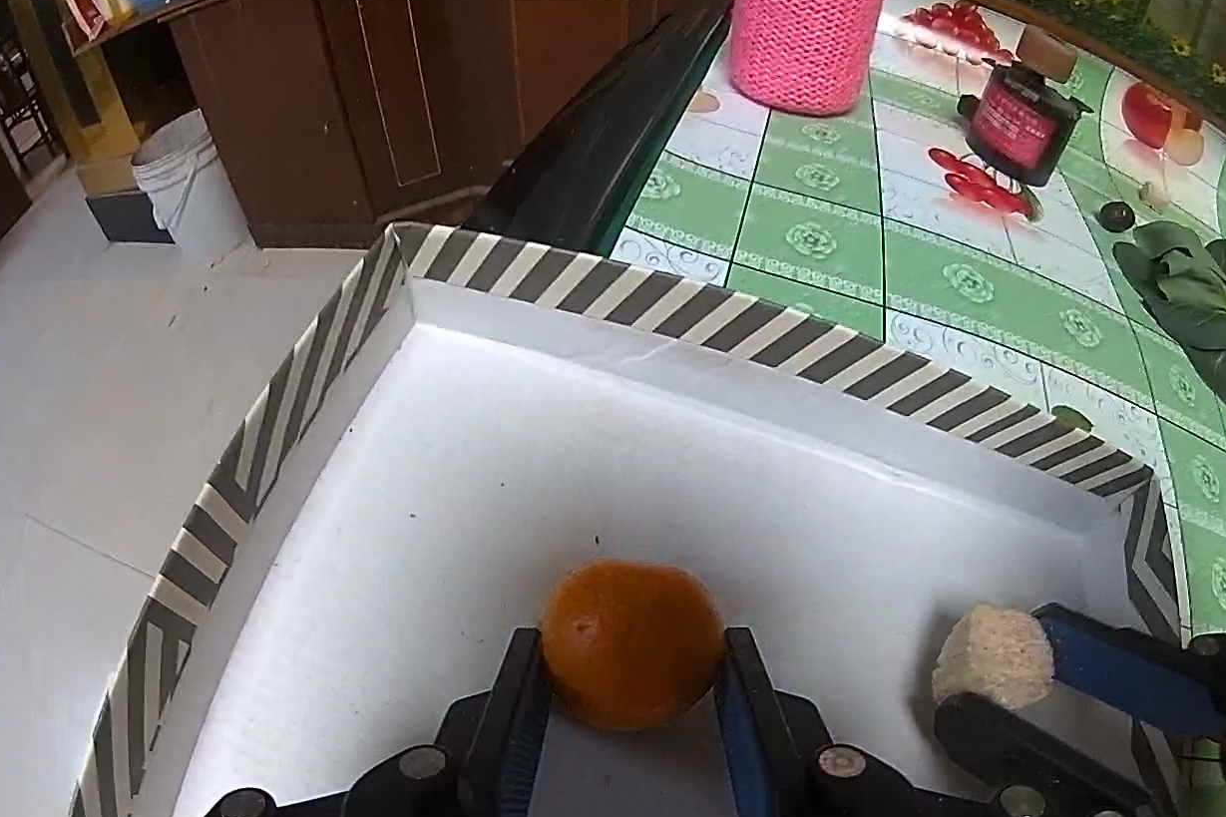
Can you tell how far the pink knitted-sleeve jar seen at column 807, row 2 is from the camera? about 21.4 centimetres
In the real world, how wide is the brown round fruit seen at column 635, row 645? about 3.4 centimetres
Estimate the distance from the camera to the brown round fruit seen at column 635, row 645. about 10.6 centimetres
